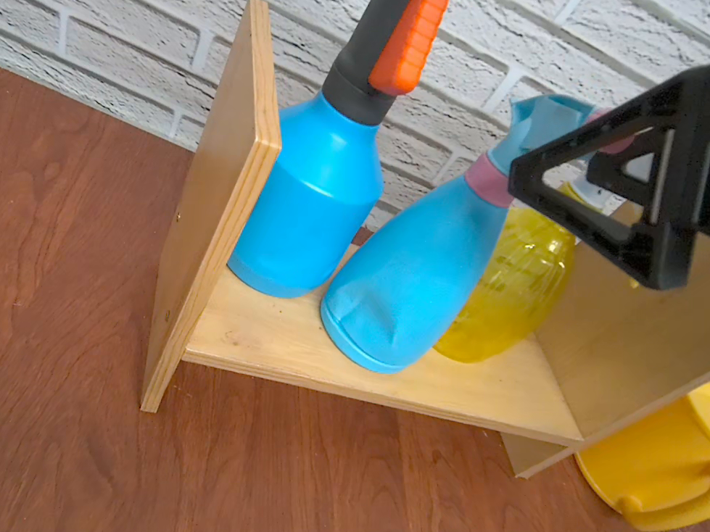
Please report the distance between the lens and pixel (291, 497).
About 13.8 in.

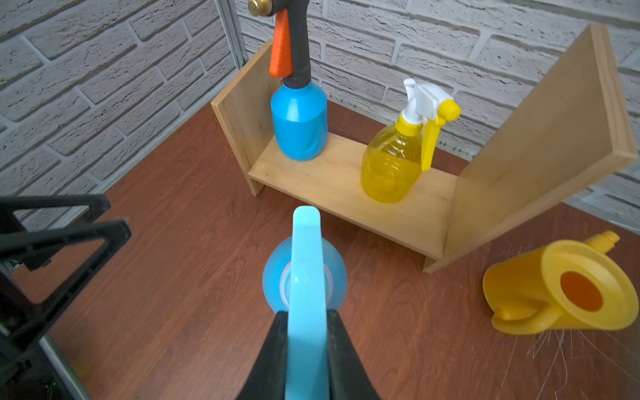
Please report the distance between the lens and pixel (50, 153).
About 17.9 in.

